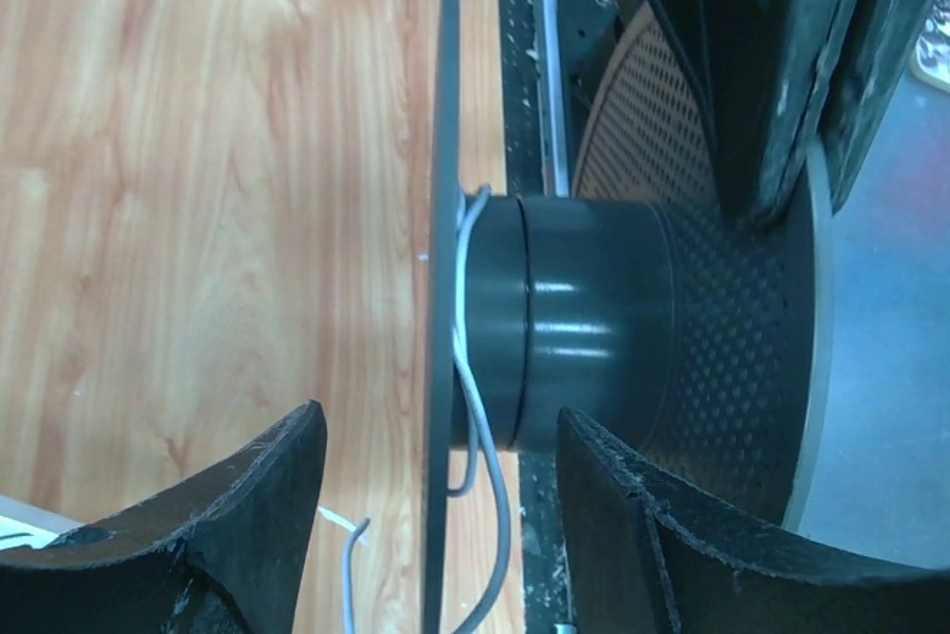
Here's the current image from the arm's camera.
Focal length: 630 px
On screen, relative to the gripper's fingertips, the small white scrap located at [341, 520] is lower.
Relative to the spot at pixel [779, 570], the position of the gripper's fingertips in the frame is higher.
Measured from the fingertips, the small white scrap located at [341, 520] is 23.2cm away.
